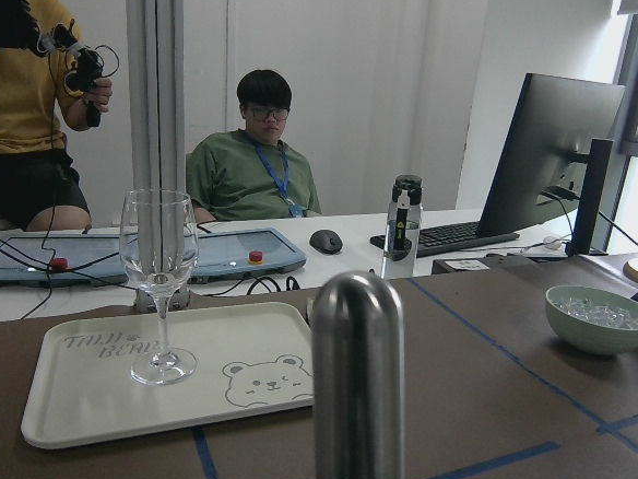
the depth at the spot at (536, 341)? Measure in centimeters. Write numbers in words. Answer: Sixty-eight centimetres
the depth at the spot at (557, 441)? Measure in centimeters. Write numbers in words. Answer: Forty-nine centimetres
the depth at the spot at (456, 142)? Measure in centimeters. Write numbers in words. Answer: Two hundred thirty-seven centimetres
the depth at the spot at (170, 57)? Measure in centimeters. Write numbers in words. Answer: Fifty-nine centimetres
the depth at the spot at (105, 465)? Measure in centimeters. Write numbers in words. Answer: Forty-three centimetres
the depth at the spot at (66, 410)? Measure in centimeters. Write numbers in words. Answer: Forty-eight centimetres
